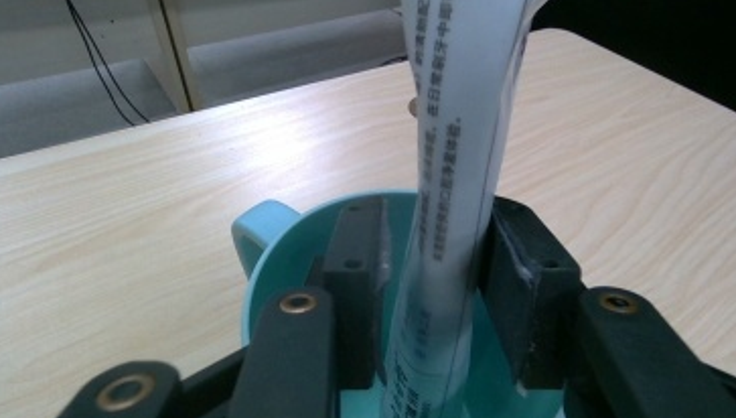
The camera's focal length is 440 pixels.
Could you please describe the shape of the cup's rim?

The cup's rim is round.

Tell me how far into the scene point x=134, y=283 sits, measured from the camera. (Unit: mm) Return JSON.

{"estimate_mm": 236}

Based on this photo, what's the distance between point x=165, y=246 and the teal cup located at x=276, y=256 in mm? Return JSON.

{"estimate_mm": 166}

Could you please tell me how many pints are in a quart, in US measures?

Two pints

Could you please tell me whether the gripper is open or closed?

Closed around an object

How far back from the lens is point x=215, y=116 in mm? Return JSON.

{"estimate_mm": 346}

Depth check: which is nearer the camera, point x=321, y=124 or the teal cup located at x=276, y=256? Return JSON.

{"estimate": "teal cup located at x=276, y=256"}

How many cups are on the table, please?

One cup

